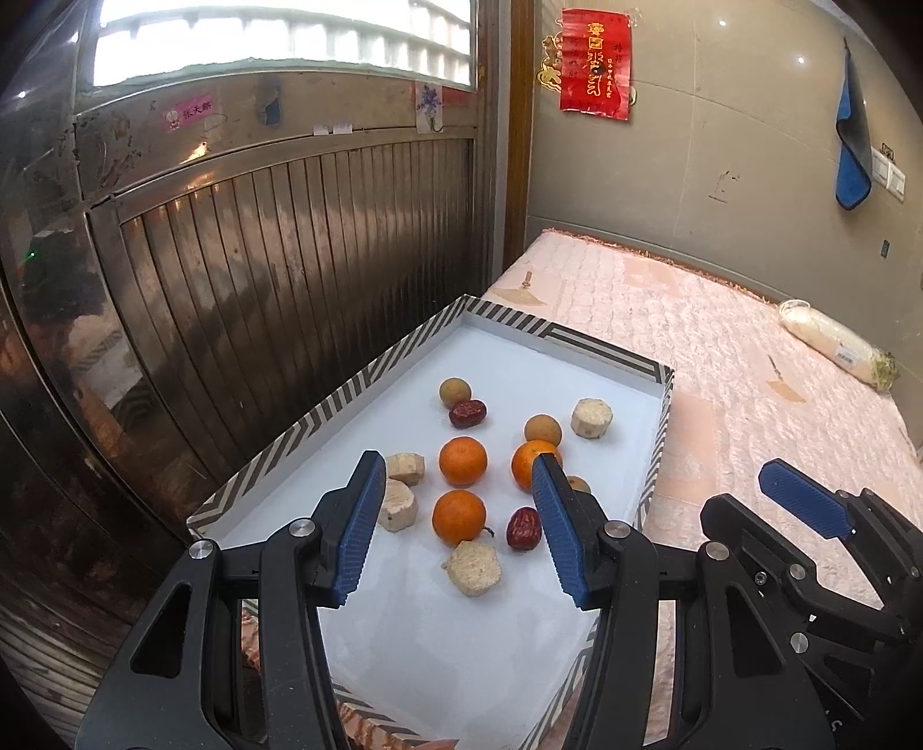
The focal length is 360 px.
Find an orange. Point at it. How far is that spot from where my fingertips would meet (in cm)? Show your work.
Where the fingertips would meet: at (456, 469), depth: about 13.1 cm
Orange: at (458, 516), depth: about 18.7 cm
Ahead = object depth - fingertip depth = 18.7 - 13.1 = 5.6 cm
Right of the fingertips: about 0.2 cm
Down from the fingertips: about 4.3 cm
Straight-line distance = sqrt(ahead^2 + right^2 + down^2) = sqrt(5.6^2 + 0.2^2 + 4.3^2) = 7.1 cm
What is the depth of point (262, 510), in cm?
20.7
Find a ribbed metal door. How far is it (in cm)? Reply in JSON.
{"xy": [277, 276], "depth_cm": 30.6}
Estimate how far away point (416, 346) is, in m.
0.319
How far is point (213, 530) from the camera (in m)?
0.175
